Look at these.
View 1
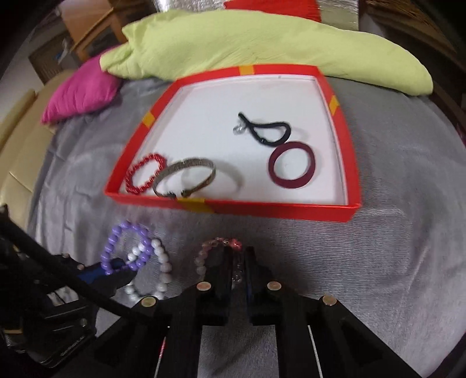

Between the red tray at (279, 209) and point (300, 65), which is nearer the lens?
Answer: red tray at (279, 209)
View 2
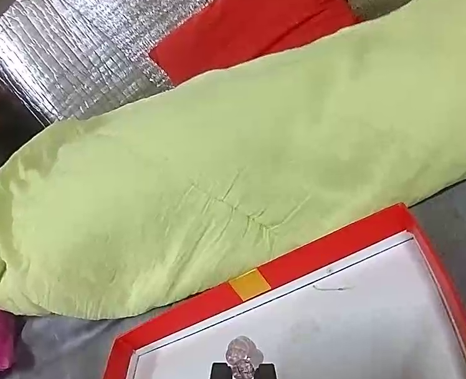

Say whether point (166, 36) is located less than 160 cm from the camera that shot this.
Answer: yes
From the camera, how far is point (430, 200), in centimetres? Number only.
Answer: 26.1
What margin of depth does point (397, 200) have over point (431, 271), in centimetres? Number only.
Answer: 6.3
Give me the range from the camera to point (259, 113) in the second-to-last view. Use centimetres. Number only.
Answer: 20.7
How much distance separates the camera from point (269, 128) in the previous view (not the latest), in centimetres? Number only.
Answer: 18.5
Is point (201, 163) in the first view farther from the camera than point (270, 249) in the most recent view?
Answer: no
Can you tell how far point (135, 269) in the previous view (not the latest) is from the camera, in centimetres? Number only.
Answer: 14.5
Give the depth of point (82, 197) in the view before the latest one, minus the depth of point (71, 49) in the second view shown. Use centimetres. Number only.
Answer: -62.0
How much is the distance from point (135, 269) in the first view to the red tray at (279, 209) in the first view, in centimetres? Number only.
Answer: 14.2
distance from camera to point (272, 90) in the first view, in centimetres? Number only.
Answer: 23.0
